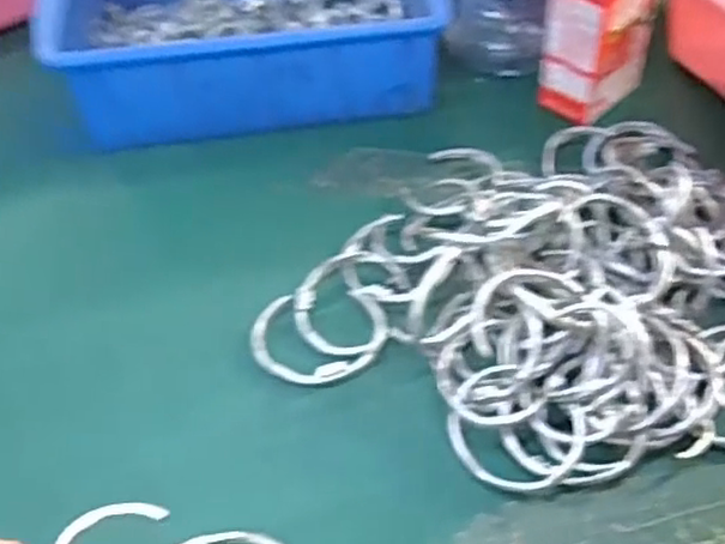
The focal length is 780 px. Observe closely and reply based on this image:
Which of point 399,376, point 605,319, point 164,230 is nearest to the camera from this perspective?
point 605,319

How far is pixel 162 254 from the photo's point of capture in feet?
1.52

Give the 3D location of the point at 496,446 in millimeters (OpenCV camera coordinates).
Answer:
(64, 83, 363)

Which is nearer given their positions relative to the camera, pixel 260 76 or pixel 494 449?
pixel 494 449

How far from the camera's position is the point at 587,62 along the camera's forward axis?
1.609 ft

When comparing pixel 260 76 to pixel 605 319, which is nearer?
pixel 605 319

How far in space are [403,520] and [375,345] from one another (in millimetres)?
94

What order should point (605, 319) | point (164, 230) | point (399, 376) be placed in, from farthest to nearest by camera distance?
point (164, 230)
point (399, 376)
point (605, 319)

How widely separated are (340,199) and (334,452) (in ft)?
0.60

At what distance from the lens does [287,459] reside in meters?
0.37

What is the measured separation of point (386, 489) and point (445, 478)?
28 millimetres

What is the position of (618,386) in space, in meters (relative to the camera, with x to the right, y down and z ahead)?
(0.118, 0.052, 0.346)

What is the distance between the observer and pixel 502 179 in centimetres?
47.7

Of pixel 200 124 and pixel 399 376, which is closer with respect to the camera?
pixel 399 376

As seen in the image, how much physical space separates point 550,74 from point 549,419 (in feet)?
0.83

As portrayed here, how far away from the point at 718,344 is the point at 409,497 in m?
0.17

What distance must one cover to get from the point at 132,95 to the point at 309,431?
23.3 cm

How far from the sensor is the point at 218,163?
517 mm

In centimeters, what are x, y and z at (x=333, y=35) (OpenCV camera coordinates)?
(-1.6, -14.3, 49.9)

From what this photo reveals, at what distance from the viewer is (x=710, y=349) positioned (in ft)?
1.22

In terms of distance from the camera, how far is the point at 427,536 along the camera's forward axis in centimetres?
34.2

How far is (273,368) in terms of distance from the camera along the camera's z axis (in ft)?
1.33

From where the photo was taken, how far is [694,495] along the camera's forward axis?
34.0cm
